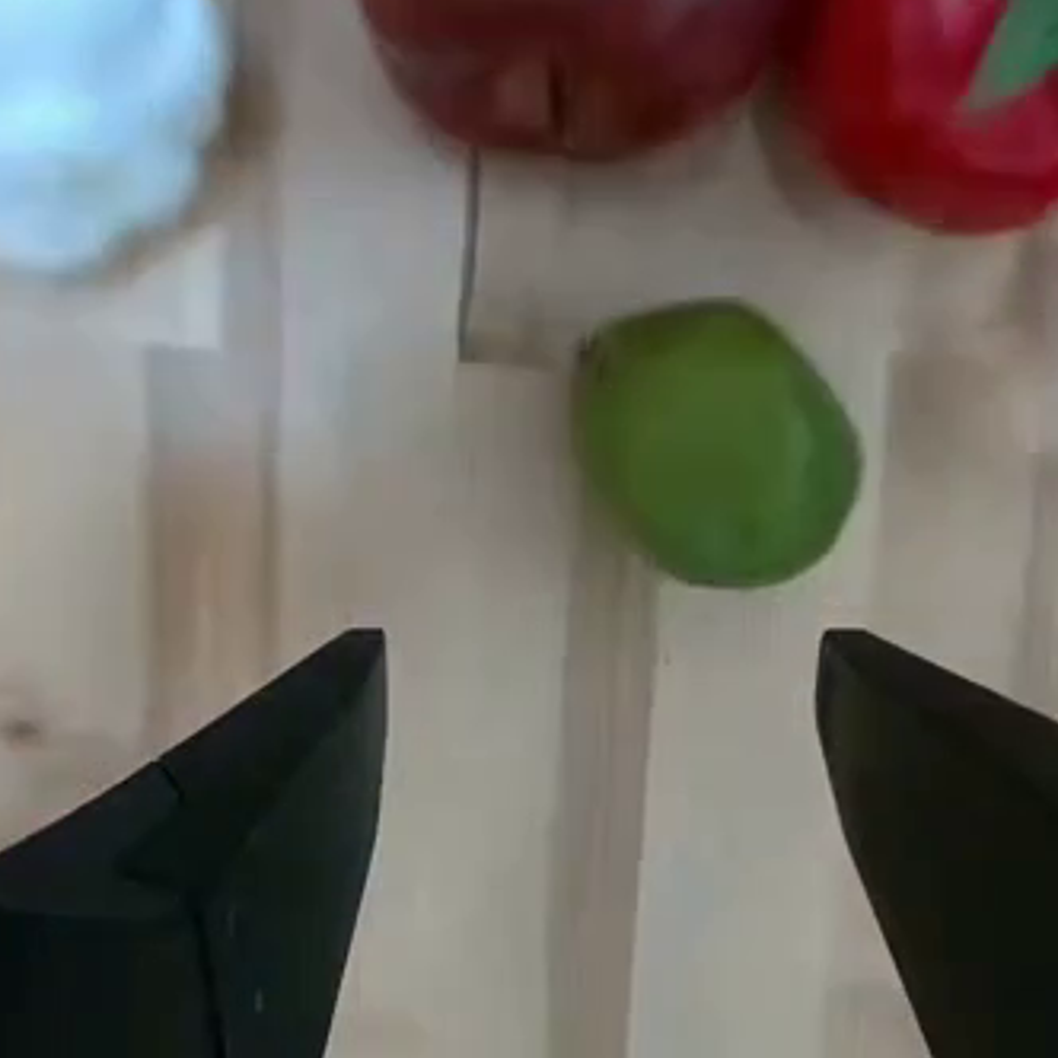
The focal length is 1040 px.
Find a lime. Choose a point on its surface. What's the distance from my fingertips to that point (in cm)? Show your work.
Where the fingertips would meet: at (632, 685), depth ≈ 10.9 cm
Lime: at (718, 444), depth ≈ 16.5 cm
Ahead = object depth − fingertip depth = 16.5 − 10.9 = 5.6 cm
Right of the fingertips ≈ 1.9 cm
Down from the fingertips ≈ -2.9 cm
Straight-line distance = √(ahead² + right² + down²) = √(5.6² + 1.9² + (-2.9)²) = 6.6 cm
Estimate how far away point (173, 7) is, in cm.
14.8
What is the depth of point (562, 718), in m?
0.209
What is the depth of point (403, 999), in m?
0.210
